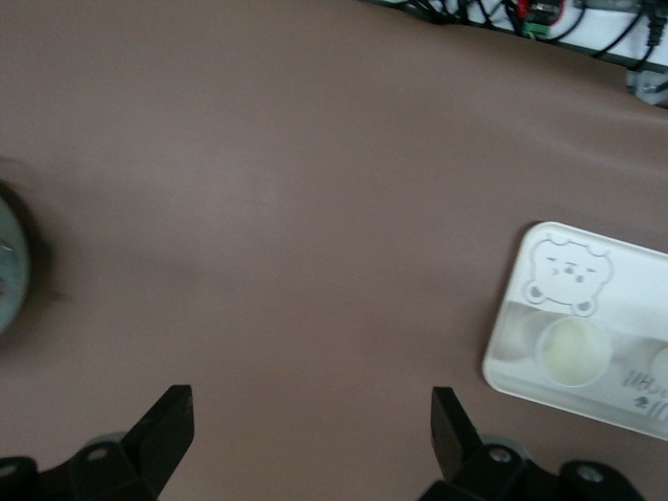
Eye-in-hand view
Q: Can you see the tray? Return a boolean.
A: True
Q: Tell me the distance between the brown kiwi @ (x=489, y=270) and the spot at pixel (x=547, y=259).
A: No brown kiwi in view.
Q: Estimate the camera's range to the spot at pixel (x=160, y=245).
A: Approx. 524 mm.
